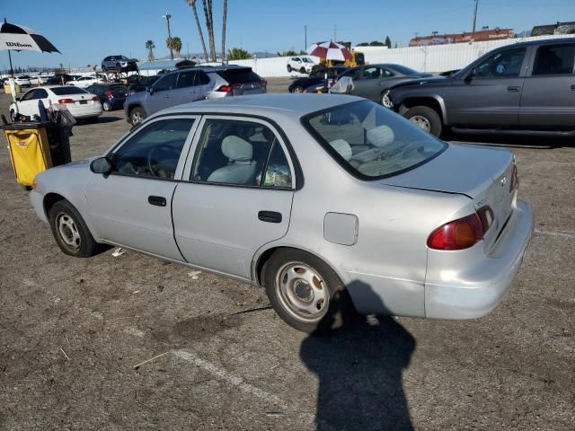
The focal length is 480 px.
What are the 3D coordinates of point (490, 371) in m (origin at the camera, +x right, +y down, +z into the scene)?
(1.18, 0.91, 2.78)

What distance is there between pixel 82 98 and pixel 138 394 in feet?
55.9

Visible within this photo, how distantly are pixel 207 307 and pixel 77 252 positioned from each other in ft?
5.94

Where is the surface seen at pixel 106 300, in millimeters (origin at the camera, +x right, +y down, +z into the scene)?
(-1504, 705, 3965)

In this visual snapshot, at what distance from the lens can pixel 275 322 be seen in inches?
136

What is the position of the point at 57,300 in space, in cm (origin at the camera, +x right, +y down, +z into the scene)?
(-193, 71, 402)

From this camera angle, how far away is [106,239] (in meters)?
4.34

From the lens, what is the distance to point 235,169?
3.38 m

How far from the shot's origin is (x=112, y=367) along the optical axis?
3066 mm

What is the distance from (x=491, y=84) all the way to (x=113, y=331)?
24.5ft

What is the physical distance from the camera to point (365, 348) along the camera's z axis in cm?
309

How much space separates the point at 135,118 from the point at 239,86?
4.30 metres

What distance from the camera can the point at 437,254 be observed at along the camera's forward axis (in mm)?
2545

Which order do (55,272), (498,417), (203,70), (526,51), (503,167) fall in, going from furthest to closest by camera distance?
(203,70)
(526,51)
(55,272)
(503,167)
(498,417)

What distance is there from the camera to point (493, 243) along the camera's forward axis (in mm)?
2869

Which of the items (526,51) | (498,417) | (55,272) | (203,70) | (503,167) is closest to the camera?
(498,417)

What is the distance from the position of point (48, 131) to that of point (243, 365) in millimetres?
6094

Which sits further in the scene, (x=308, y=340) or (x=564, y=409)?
(x=308, y=340)

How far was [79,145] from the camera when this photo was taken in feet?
41.1

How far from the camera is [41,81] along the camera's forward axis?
4506 cm

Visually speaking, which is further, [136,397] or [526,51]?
[526,51]

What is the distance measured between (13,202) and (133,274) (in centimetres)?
395

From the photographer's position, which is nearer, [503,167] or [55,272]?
[503,167]
